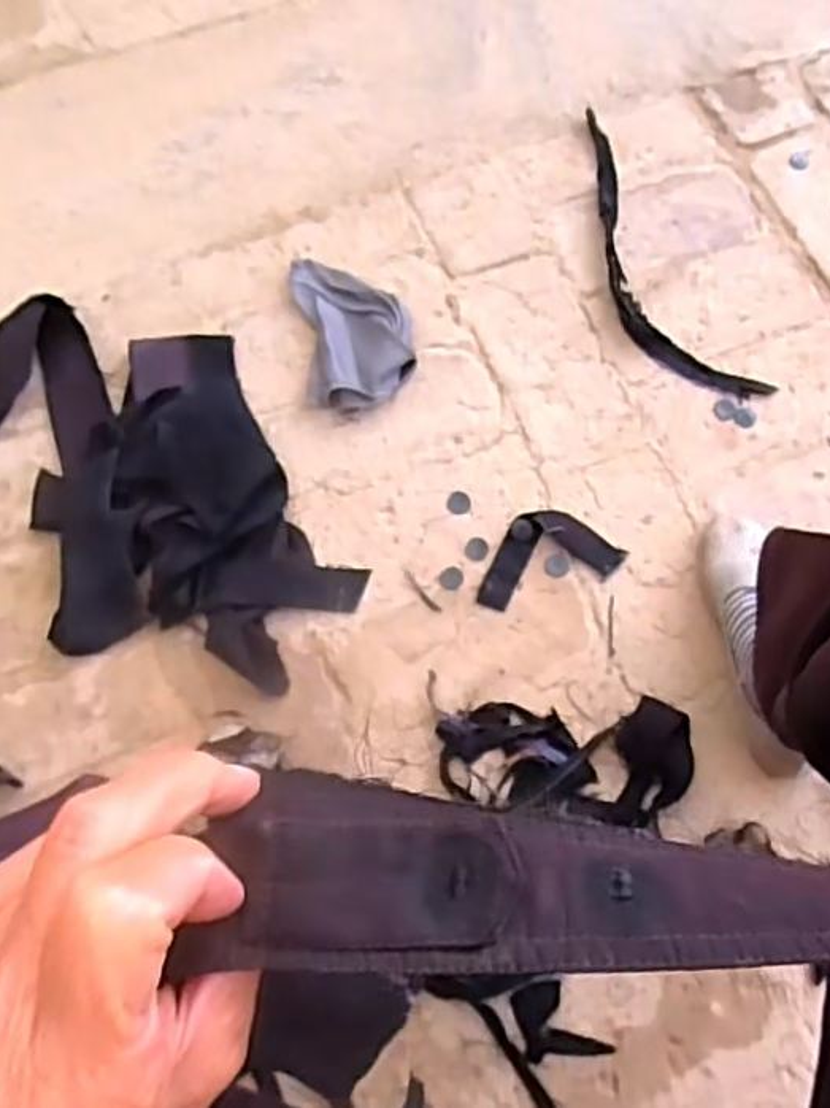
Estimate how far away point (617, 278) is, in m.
0.949
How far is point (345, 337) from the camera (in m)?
0.899
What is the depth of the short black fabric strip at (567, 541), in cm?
84.3
